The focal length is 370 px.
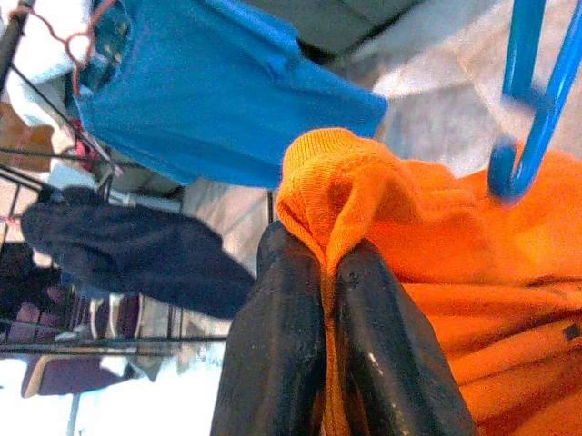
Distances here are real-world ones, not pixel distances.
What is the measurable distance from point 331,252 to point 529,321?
87 millimetres

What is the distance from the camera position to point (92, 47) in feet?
3.206

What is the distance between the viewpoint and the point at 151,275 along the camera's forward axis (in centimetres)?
47.3

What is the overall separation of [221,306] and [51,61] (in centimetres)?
93.8

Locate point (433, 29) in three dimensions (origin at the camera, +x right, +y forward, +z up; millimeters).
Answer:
(369, 943, 488)

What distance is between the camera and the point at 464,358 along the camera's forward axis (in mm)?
106

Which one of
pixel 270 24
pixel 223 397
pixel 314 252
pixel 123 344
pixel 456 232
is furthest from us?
pixel 123 344

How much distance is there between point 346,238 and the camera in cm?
7.5

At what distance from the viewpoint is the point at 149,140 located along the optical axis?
737mm

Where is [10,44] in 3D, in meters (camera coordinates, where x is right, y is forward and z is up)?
(-0.428, 0.555, 0.263)

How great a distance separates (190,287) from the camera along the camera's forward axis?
0.488 m

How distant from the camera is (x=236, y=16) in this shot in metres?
0.643

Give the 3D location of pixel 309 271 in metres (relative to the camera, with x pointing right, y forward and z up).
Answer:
(0.003, 0.071, -0.011)

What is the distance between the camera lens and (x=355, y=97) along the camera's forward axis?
83.7 centimetres

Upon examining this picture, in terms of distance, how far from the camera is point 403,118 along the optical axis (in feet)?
3.077

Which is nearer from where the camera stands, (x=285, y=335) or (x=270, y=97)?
(x=285, y=335)

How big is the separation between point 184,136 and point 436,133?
22.55 inches

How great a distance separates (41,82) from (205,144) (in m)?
0.707

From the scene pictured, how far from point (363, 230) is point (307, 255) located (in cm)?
1.3

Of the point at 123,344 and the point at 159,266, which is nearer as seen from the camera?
the point at 159,266

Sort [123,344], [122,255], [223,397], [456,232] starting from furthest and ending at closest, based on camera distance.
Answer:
1. [123,344]
2. [122,255]
3. [456,232]
4. [223,397]

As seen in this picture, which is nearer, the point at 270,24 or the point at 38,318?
the point at 270,24
